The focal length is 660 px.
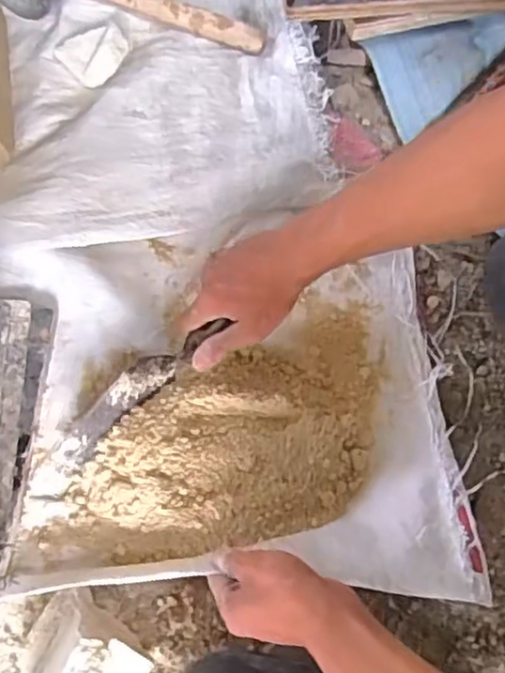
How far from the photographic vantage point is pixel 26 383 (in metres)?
0.591

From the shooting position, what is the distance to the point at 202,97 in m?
0.687

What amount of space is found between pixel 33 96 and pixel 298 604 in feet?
1.830

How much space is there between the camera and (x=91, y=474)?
0.564 meters

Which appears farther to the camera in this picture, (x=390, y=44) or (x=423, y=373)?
(x=390, y=44)

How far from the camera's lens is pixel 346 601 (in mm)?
429

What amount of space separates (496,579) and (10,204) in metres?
0.564

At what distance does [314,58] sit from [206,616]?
1.817ft

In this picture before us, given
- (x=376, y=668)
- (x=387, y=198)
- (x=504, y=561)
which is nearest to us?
(x=376, y=668)

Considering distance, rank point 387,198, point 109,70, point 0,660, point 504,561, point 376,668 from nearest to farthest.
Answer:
point 376,668, point 387,198, point 0,660, point 504,561, point 109,70

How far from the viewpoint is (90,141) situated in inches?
25.62

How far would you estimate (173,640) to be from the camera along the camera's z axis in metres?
0.551

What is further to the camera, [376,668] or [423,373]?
[423,373]

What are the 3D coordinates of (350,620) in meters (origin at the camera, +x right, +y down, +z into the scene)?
(0.060, 0.177, 0.410)

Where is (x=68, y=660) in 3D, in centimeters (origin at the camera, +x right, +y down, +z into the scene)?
(-13.7, 24.0, 47.2)

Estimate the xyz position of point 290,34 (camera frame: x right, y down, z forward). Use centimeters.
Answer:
(3.8, -31.4, 70.0)

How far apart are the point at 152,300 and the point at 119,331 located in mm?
46

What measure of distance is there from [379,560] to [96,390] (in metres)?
0.292

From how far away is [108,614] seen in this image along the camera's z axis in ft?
1.812

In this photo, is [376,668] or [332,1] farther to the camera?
[332,1]

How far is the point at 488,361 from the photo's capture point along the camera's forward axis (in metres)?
0.644

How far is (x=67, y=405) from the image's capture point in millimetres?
600
